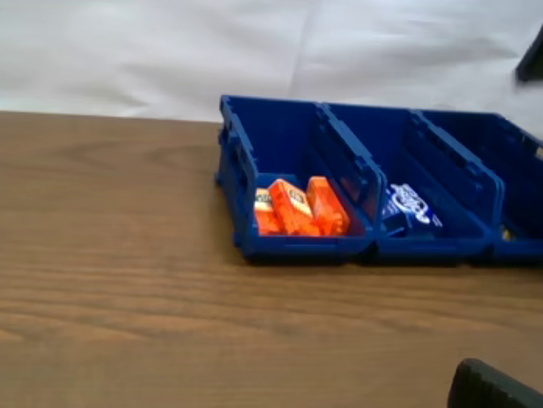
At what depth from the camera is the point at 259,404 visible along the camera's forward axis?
11.33 inches

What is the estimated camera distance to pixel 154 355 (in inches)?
11.81

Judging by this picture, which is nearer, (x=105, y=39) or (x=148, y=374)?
(x=148, y=374)

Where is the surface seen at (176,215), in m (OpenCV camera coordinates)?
(-0.083, 0.010, 0.433)

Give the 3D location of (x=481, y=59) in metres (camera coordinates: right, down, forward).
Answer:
(0.262, -0.183, 0.679)

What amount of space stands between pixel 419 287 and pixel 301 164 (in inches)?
6.66

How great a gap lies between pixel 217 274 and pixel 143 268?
5.5 centimetres

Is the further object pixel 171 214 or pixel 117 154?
pixel 117 154

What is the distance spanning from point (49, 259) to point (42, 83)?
0.947 ft

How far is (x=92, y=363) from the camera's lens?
28.5 cm

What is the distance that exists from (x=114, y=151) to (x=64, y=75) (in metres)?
0.128

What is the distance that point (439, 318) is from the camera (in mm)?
386

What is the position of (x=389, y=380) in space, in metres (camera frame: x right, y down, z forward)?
(0.072, 0.109, 0.325)

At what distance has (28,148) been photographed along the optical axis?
0.482m

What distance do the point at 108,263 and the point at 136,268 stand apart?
21mm

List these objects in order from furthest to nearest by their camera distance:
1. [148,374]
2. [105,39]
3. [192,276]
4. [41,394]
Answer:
[105,39] > [192,276] > [148,374] > [41,394]

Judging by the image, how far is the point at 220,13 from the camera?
0.564 metres

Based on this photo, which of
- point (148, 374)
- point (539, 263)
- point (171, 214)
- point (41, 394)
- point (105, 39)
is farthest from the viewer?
point (105, 39)

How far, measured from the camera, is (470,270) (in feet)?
1.477

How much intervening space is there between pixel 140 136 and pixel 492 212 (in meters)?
0.355

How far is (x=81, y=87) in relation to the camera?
56.6cm

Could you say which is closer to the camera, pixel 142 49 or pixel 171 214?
pixel 171 214

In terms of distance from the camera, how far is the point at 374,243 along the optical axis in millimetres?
396
